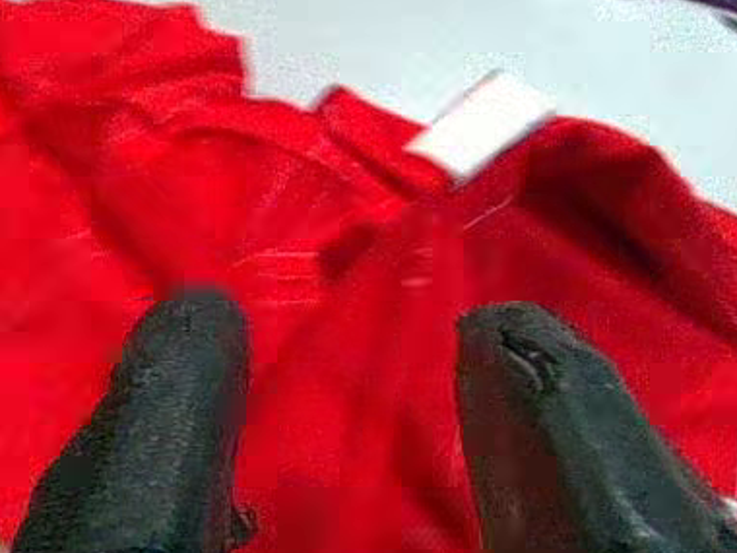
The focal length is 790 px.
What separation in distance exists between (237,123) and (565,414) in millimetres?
213

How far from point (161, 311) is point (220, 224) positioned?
0.159 metres

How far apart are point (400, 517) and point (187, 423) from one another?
11.0 centimetres

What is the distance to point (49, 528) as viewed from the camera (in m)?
0.058

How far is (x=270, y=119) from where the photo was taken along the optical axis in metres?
0.266

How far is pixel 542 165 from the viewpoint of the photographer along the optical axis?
0.224 metres

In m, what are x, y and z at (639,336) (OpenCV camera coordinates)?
(0.068, 0.016, 0.206)

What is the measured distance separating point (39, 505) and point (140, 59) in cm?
28.3

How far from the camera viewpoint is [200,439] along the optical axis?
6.5cm

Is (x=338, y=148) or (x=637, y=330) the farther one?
(x=338, y=148)

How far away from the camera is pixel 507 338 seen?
0.085m

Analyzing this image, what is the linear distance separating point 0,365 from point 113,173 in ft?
0.258

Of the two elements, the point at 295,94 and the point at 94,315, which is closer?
the point at 94,315

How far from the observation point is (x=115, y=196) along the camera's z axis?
26.1 centimetres

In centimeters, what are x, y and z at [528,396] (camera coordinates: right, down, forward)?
(1.5, 1.1, 7.6)

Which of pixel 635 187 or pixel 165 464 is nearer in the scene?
pixel 165 464

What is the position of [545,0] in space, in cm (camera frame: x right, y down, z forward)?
(9.4, -14.7, 43.0)

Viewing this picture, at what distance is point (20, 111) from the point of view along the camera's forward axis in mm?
312

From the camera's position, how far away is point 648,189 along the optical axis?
8.08 inches

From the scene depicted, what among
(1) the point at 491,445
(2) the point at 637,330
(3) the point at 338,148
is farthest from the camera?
(3) the point at 338,148

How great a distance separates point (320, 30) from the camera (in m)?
0.410

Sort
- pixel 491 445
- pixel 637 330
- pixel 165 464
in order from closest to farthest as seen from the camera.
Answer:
pixel 165 464 → pixel 491 445 → pixel 637 330
